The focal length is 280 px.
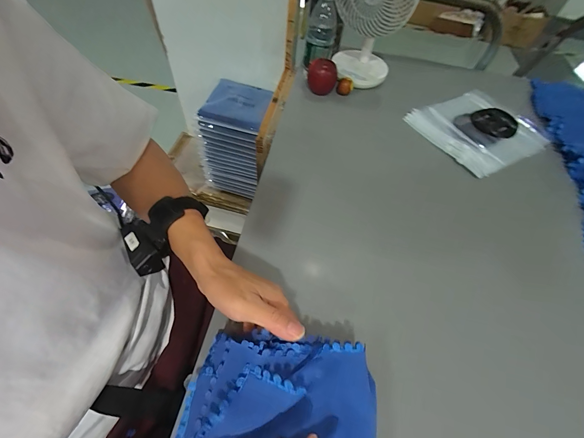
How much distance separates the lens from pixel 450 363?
519 mm

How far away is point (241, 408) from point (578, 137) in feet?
2.779

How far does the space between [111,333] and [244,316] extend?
18.4 centimetres

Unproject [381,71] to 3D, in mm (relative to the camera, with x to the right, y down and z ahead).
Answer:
(208, -344, 646)

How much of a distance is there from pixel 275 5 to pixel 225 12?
14.0 centimetres

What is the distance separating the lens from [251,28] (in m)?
0.610

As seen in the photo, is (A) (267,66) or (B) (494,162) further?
(A) (267,66)

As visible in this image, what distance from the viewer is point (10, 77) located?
186 millimetres

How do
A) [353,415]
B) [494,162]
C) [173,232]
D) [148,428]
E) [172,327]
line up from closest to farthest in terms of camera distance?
[353,415], [173,232], [148,428], [172,327], [494,162]

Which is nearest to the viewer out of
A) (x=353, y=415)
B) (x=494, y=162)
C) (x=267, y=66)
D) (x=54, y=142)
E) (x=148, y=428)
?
(x=54, y=142)

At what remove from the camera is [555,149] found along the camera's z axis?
562mm

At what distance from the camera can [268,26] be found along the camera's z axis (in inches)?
23.26

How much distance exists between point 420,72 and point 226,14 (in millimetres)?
514

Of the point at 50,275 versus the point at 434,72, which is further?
the point at 434,72

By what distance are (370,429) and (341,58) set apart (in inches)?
27.44

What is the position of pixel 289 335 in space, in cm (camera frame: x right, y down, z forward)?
(-0.2, 10.9, 25.9)

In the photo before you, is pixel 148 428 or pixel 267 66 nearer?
pixel 148 428

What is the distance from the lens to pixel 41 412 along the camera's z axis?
24.9cm

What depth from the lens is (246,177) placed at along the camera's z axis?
798mm

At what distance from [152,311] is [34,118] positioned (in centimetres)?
28.1

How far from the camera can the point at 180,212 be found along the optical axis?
1.055ft

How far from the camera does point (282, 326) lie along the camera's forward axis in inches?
10.24

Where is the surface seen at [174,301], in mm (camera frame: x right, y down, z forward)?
(-193, 134, 453)
